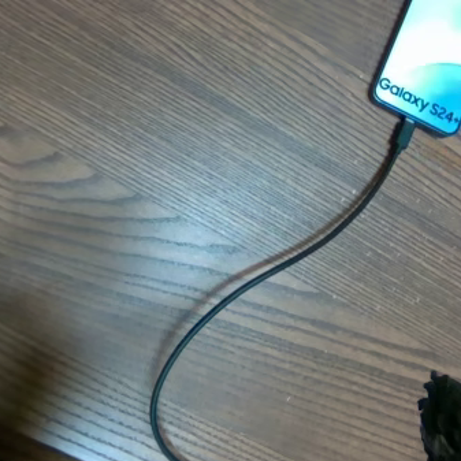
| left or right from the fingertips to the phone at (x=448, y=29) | Right. |
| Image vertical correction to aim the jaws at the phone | Up. |
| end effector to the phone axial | 30 cm. |
